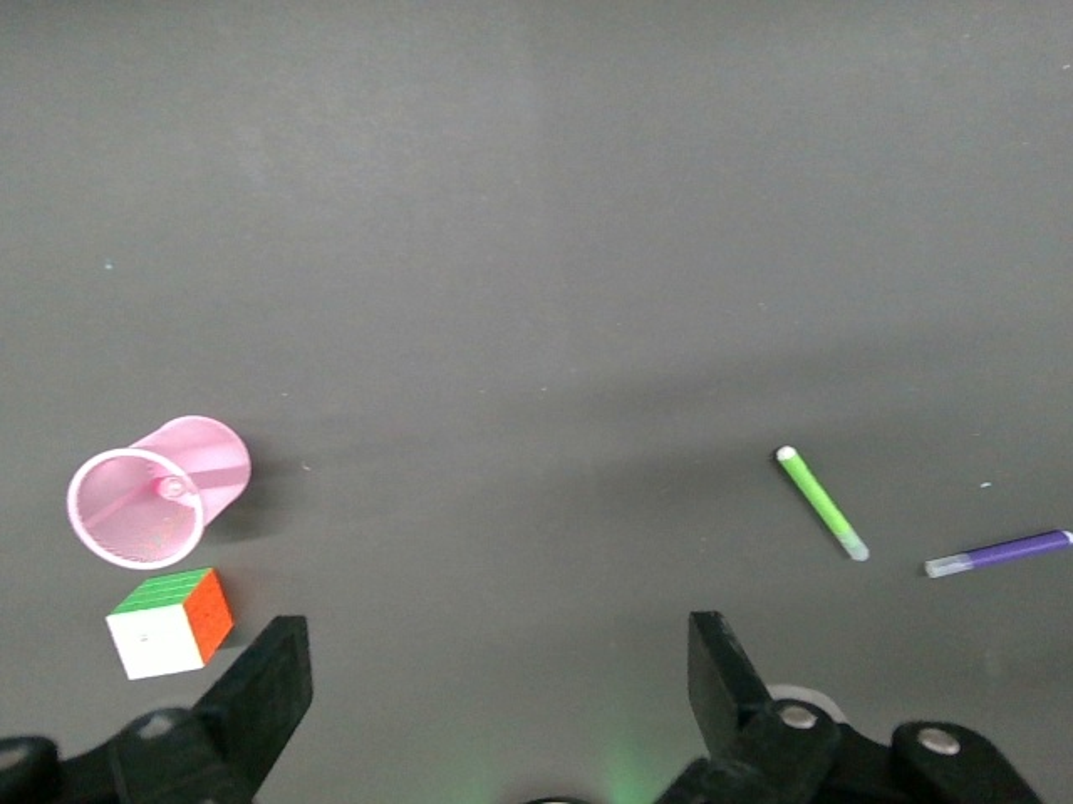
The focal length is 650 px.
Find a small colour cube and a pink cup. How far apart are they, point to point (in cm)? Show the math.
Small colour cube: pixel (170, 627), depth ≈ 50.5 cm
Pink cup: pixel (143, 501), depth ≈ 49.7 cm
Offset across the image ≈ 10.1 cm
Depth offset = 50.5 − 49.7 = 0.8 cm
Distance = √(offset across the image² + depth offset²) = √(10.1² + 0.8²) = 10.1 cm
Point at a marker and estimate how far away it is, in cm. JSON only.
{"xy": [788, 456], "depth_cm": 54.5}
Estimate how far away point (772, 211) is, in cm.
50.2
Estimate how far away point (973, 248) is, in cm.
51.7
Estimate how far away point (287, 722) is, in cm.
14.0
